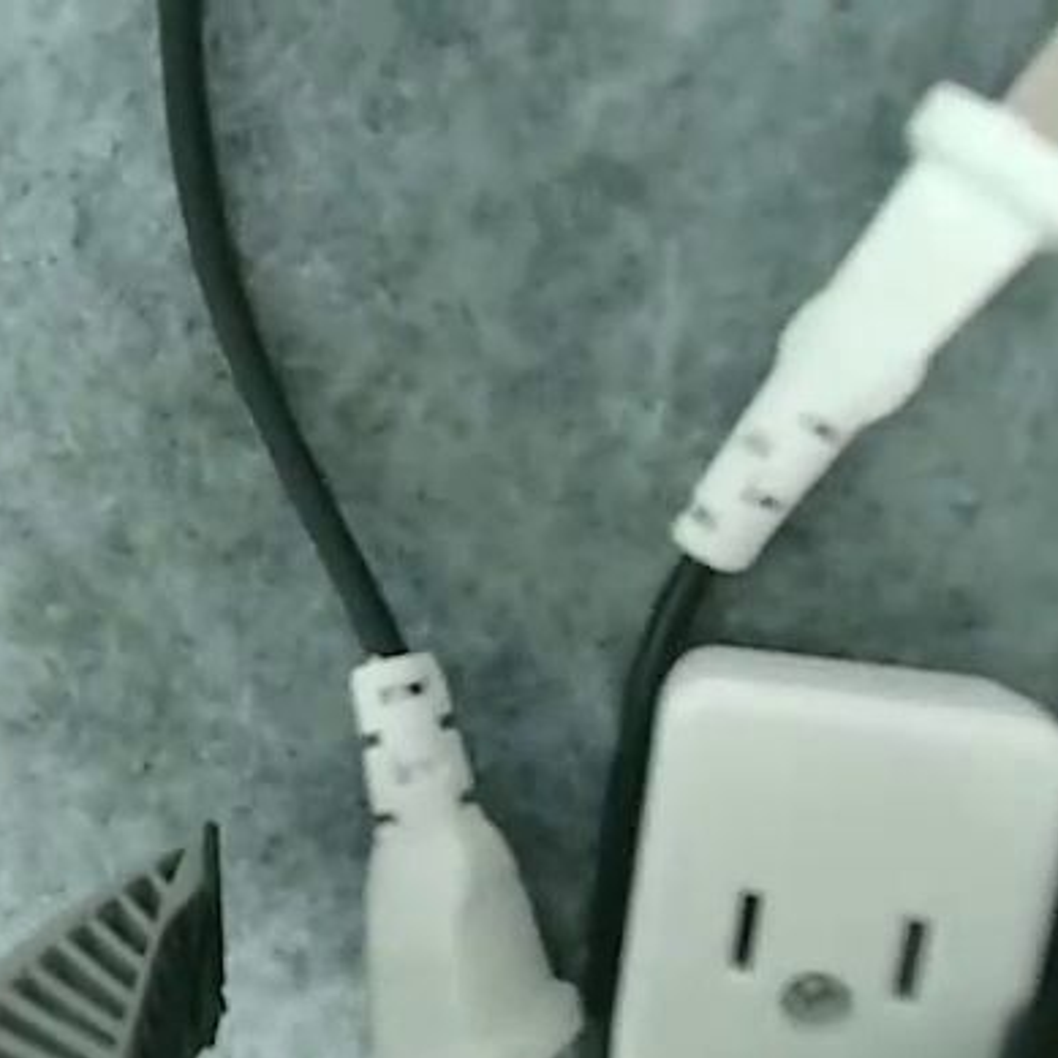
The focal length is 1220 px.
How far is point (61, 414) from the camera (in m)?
0.13
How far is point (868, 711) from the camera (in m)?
0.10
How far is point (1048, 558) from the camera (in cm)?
10.6
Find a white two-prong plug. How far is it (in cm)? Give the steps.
Position in the image: (466, 1004)
Endpoints: (368, 960), (545, 956)
Apparent span = √((545 − 368)² + (960 − 956)²) = 177 px
True span ≈ 1.6 cm
Depth = focal length × true span ÷ apparent span = 1220 × 1.6 ÷ 177 = 11.0 cm
